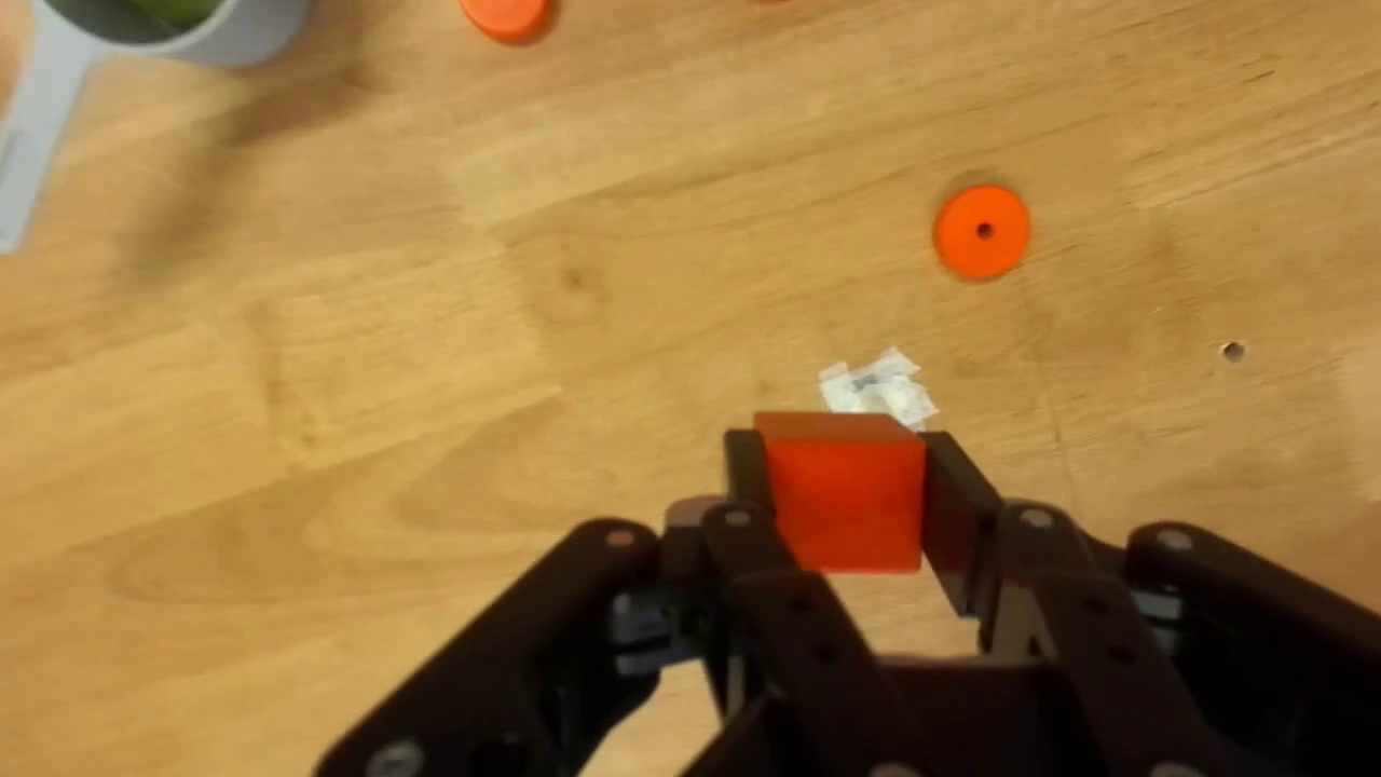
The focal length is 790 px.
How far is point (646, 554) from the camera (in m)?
0.116
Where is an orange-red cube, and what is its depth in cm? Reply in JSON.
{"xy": [847, 505], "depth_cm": 15.9}
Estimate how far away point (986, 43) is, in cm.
31.7
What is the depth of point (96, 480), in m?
0.365
